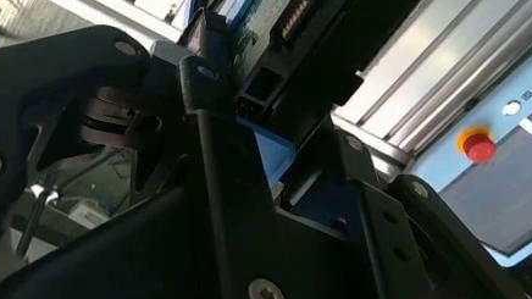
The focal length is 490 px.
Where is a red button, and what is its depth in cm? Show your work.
Pixel: (480, 149)
Opposite edges: (468, 136), (490, 159)
Apparent size = √((490 - 468)² + (159 - 136)²) = 32 px
True size ≈ 3.1 cm
Distance from the camera = focal length × true size / apparent size = 490 × 3.1 / 32 = 47.5 cm
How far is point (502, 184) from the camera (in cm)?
54.6
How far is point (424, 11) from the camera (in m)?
0.465
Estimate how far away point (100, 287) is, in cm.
6.3
